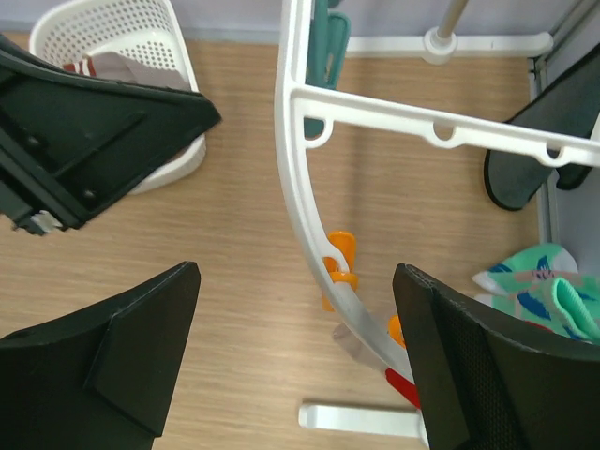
(1) Give me the depth of the spot at x=188, y=202. Give it in cm.
Solution: About 60.0 cm.
(2) Estimate the depth separation of the spot at x=257, y=23 relative to the spot at x=140, y=392. Give it in cm.
Solution: About 57.4 cm.
(3) How far does the camera sit from the spot at x=271, y=177? Give it in cm.
Solution: About 60.4 cm.
